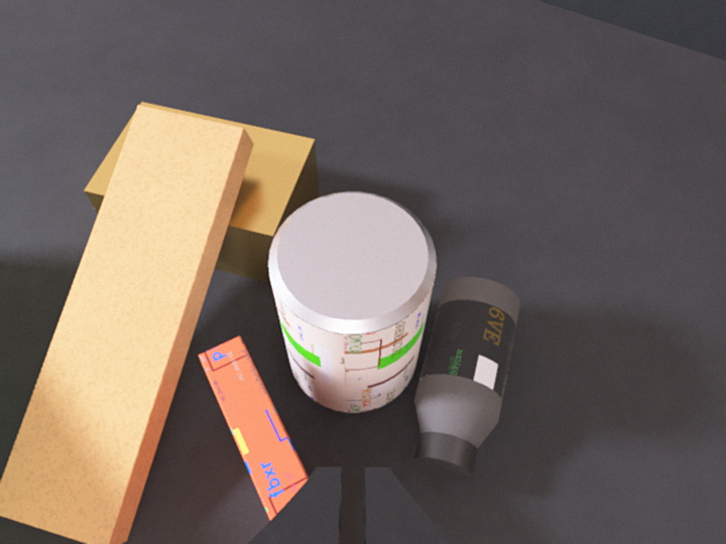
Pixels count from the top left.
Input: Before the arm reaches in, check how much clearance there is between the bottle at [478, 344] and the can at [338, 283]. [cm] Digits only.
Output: 0.4
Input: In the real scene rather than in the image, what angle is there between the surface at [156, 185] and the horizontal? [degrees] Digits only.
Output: 19
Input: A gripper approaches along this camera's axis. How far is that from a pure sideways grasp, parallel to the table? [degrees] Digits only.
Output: 59
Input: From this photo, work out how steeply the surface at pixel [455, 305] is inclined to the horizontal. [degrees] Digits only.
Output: 39
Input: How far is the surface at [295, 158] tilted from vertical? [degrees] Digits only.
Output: 90
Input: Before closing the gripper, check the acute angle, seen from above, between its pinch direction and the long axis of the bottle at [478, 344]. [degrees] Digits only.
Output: 74
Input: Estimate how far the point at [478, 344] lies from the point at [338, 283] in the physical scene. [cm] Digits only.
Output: 9.6
